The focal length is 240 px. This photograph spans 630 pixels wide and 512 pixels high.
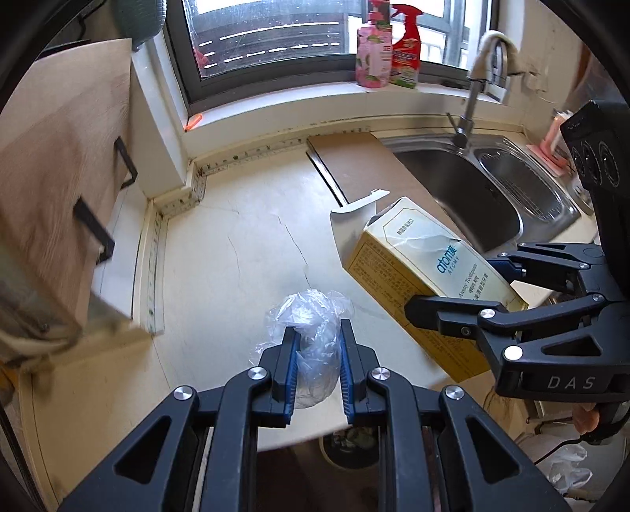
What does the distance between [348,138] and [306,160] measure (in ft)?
0.43

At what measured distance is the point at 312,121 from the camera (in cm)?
50.4

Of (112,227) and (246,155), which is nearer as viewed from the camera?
(112,227)

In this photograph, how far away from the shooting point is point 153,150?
329 millimetres

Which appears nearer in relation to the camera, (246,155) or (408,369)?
(408,369)

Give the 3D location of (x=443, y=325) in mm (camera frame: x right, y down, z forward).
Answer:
(63, 29, 105)

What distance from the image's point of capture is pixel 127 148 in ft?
0.92

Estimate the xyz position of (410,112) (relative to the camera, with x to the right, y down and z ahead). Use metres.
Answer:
(0.275, -0.434, 0.546)

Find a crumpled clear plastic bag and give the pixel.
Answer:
(310,326)

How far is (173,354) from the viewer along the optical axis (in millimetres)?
282

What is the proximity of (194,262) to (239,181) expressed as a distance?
8.04 inches

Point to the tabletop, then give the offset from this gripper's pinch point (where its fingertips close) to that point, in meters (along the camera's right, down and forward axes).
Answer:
[220,252], offset (-0.147, -0.058, 0.239)

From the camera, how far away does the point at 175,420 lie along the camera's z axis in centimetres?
5.1

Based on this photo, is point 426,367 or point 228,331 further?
point 228,331

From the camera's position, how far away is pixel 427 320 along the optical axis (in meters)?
0.12

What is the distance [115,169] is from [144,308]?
0.681 feet

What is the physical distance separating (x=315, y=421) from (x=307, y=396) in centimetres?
17.5

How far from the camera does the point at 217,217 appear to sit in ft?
1.36

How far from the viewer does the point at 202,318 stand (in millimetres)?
310

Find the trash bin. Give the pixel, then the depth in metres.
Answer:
[354,445], 0.723 metres
